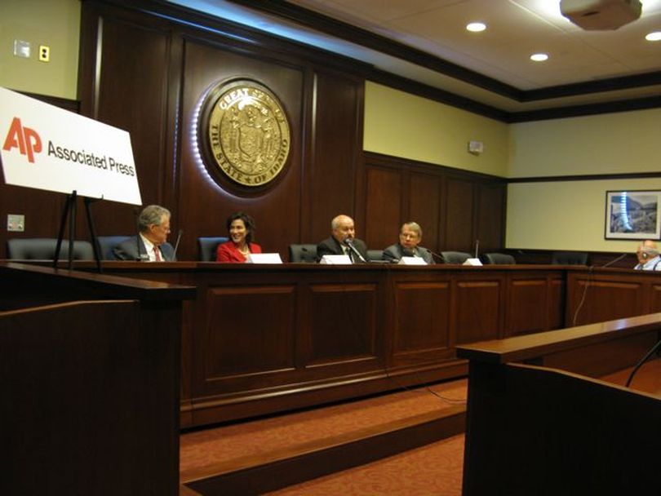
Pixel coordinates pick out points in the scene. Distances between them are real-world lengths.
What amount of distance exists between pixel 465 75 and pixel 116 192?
5.78 meters

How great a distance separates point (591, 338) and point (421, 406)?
2.14m

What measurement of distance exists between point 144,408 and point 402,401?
2572mm

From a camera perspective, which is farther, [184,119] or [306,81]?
[306,81]

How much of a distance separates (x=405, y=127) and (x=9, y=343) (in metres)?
6.46

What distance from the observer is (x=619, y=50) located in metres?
6.19

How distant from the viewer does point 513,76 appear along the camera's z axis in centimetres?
724

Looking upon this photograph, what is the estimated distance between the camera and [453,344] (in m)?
4.37

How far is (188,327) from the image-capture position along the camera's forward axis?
2.92 meters

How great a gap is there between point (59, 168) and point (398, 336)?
259cm

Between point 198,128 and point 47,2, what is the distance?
1.43 meters

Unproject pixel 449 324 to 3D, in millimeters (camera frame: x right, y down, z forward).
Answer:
(863, 554, 4328)

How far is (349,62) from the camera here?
6305 mm

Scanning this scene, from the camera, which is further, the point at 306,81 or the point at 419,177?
the point at 419,177

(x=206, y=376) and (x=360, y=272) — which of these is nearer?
(x=206, y=376)

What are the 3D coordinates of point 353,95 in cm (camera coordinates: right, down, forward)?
(25, -165, 642)

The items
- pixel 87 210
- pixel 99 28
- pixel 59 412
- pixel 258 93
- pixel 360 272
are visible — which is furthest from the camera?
pixel 258 93

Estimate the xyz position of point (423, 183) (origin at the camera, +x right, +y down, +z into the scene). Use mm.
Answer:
(1156, -810, 7438)

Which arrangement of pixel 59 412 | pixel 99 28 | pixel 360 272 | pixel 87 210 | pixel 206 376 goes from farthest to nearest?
pixel 99 28
pixel 360 272
pixel 206 376
pixel 87 210
pixel 59 412

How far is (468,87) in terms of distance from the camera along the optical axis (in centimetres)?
740

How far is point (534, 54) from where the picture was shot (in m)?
6.39

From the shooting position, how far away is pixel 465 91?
7.62m

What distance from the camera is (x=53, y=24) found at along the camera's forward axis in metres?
4.31
